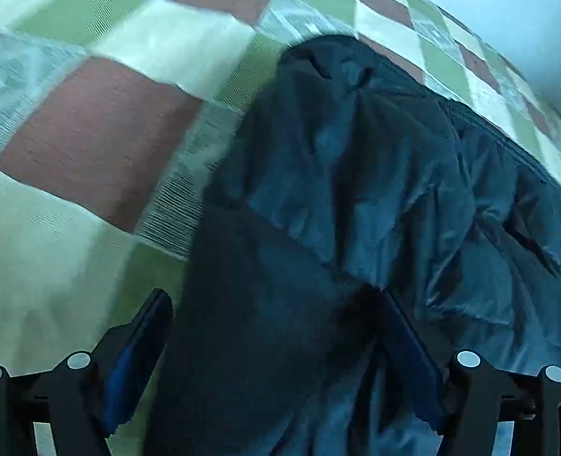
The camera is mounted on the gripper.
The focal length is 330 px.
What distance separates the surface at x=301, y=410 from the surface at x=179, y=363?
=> 4.0cm
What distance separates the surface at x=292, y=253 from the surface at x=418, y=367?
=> 5.6cm
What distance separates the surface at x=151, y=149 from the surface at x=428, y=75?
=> 32.6cm
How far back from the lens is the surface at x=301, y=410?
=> 9.1cm
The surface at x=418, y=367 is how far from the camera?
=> 7.8cm
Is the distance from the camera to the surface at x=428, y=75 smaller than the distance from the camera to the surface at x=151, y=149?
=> no
